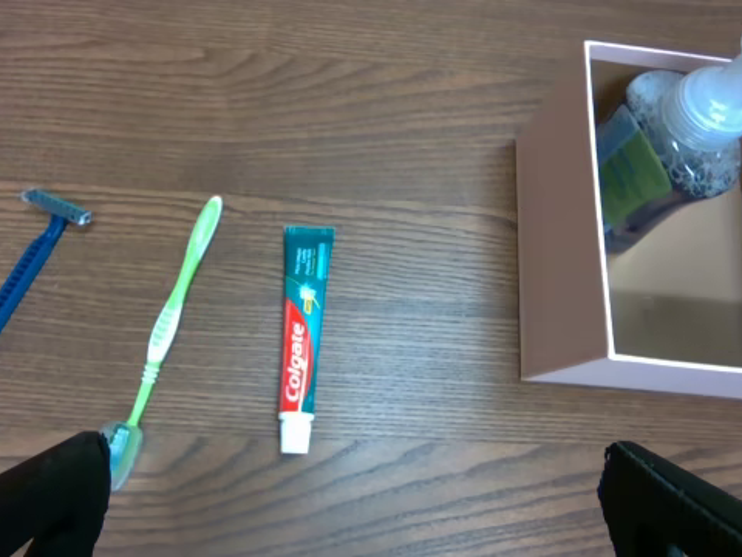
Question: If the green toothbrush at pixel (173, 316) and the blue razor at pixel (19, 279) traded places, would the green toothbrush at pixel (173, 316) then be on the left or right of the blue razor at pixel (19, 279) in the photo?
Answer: Left.

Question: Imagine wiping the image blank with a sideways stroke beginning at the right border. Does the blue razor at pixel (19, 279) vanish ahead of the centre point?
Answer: No.

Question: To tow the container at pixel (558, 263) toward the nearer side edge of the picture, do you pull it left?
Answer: No.

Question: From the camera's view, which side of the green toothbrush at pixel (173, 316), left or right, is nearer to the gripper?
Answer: Right.

